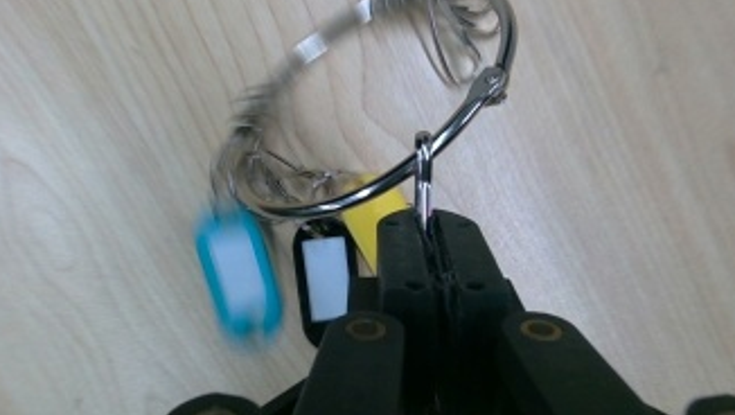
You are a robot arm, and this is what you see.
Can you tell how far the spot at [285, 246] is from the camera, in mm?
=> 170
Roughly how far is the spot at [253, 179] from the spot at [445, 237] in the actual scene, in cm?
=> 8.9
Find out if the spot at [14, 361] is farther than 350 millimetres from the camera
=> nope
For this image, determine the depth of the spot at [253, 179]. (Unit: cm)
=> 16.9
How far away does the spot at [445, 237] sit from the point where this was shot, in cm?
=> 10.1
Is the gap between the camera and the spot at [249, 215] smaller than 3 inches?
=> nope
